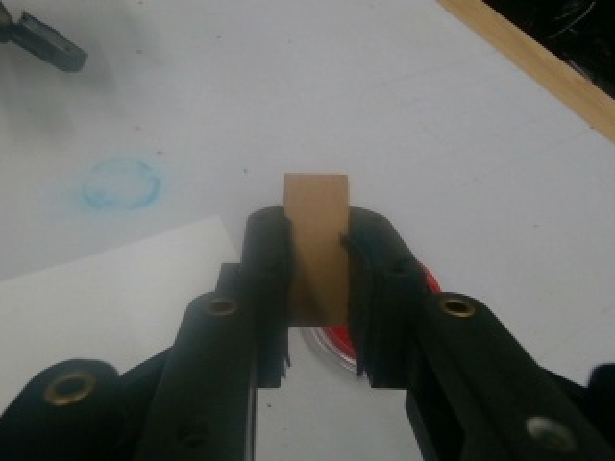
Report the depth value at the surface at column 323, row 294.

10.0 cm, roughly.

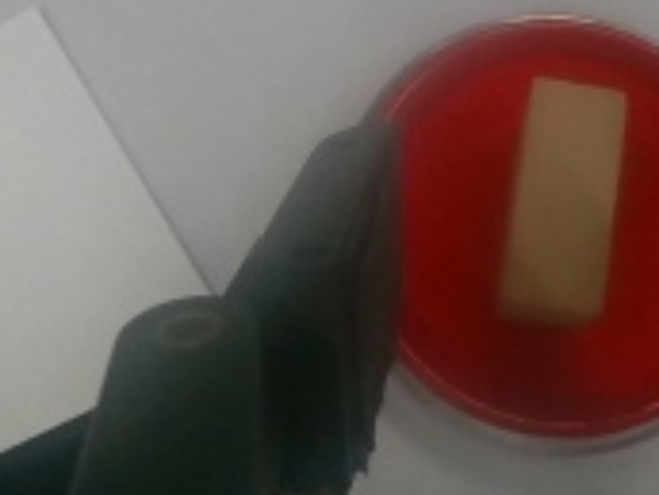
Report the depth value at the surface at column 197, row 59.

17.0 cm, roughly.

